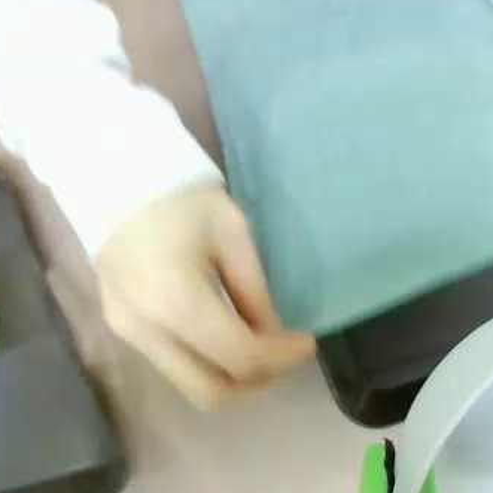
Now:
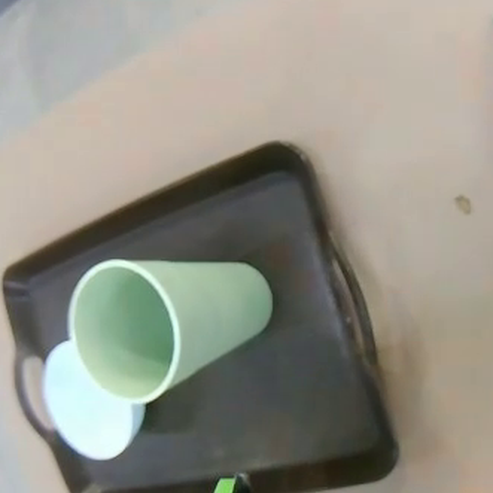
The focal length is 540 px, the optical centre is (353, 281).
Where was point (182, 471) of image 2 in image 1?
out of view
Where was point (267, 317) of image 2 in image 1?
out of view
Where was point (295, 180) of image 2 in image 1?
[4, 198]
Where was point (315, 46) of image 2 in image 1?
hidden
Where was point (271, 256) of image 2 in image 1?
out of view
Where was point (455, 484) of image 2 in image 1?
out of view
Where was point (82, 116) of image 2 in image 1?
out of view
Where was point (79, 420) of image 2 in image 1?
out of view
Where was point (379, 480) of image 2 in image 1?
out of view
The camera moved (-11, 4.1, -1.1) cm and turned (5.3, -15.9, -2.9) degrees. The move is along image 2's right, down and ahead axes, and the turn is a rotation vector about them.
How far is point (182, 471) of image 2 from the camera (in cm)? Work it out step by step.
In image 1: out of view, so can't triangulate
Estimated depth: about 45.7 cm
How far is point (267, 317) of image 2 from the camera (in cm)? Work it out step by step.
In image 1: out of view, so can't triangulate
Estimated depth: about 42.3 cm
